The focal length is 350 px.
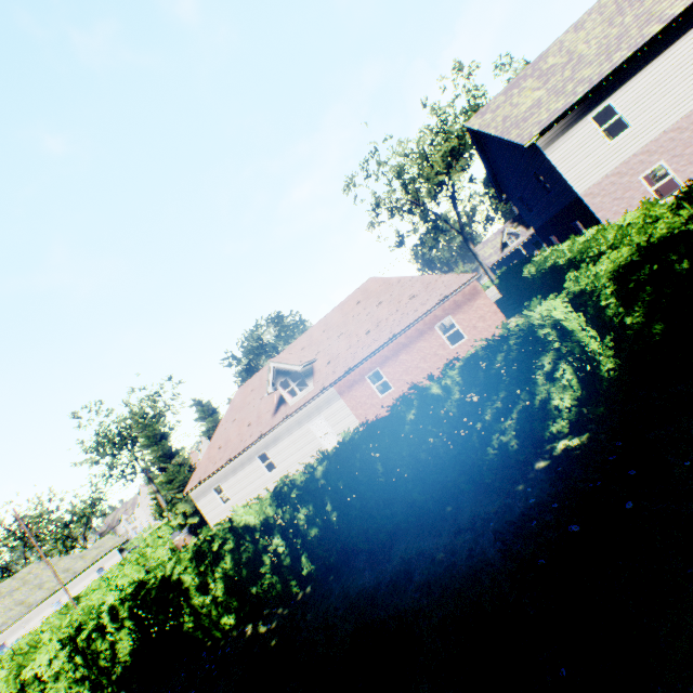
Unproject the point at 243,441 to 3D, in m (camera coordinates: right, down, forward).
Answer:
(-7.33, 6.71, 24.55)

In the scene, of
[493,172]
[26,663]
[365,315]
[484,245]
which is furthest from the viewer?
[484,245]

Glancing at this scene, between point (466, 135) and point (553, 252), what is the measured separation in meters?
20.2

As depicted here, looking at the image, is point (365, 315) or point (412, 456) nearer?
point (412, 456)

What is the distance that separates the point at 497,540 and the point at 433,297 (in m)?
15.2

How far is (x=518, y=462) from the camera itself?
6359mm

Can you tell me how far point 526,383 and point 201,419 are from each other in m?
34.9

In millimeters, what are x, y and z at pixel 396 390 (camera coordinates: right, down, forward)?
(2949, 2569, 20297)

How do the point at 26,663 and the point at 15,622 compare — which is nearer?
the point at 26,663

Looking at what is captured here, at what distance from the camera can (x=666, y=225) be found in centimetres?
530

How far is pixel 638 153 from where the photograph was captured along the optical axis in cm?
1534

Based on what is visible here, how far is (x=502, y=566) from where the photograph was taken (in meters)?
4.67

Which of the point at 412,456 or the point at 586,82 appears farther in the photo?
the point at 586,82

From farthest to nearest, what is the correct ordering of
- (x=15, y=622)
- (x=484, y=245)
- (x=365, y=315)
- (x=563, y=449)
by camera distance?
(x=484, y=245), (x=15, y=622), (x=365, y=315), (x=563, y=449)

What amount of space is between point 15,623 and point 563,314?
55.1m

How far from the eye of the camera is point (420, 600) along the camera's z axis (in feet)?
16.8

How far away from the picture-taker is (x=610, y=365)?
582cm

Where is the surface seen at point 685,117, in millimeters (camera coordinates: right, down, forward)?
(14382, -9702, 14680)

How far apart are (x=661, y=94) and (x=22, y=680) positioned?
3124 centimetres

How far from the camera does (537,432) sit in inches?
240

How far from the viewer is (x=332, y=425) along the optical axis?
71.8 ft

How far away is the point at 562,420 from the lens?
621 cm

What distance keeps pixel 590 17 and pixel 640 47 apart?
6240 mm
